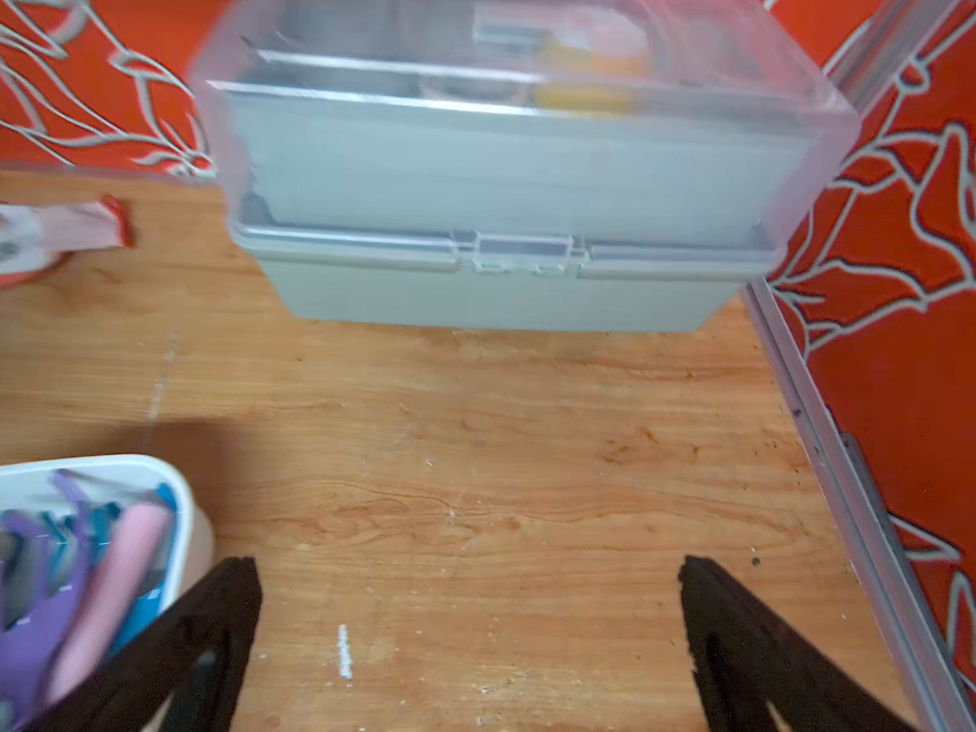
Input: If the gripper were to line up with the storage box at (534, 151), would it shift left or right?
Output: right
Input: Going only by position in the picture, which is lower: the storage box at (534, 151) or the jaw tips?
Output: the jaw tips
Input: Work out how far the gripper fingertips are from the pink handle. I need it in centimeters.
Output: 27.3
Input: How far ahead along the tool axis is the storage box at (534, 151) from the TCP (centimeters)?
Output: 24.7
